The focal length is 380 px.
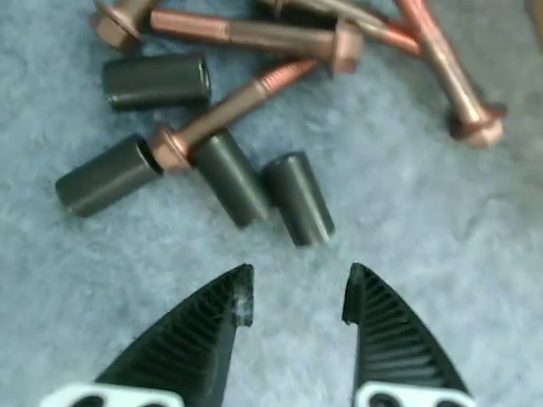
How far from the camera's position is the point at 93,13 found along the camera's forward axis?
0.14 m

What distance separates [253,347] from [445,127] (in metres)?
0.12

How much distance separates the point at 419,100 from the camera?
15.0 centimetres

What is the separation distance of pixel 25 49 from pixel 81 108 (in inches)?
1.09

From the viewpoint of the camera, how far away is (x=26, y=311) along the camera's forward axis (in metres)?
0.16

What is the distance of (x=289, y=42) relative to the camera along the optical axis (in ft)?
0.43

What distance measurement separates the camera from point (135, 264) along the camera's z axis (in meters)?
0.16

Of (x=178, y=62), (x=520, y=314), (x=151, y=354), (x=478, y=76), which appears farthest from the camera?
(x=520, y=314)

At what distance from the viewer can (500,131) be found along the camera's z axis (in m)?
0.14

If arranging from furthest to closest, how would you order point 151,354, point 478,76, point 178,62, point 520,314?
point 520,314
point 478,76
point 178,62
point 151,354

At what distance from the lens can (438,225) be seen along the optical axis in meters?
0.16

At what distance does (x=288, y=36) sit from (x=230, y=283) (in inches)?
3.30

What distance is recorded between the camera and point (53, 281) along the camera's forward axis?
0.16 m

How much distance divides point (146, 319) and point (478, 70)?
0.17 meters

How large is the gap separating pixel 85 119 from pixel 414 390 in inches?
5.48

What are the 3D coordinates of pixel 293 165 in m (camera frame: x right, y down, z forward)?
(0.004, -0.014, 0.137)

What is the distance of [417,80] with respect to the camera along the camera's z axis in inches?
5.85

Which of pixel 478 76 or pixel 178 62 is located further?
pixel 478 76

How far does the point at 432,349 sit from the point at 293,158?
76 millimetres

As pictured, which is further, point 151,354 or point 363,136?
point 363,136

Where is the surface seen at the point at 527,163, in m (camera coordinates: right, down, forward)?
(0.101, -0.017, 0.158)

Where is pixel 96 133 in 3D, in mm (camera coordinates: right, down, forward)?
(-70, -27, 146)
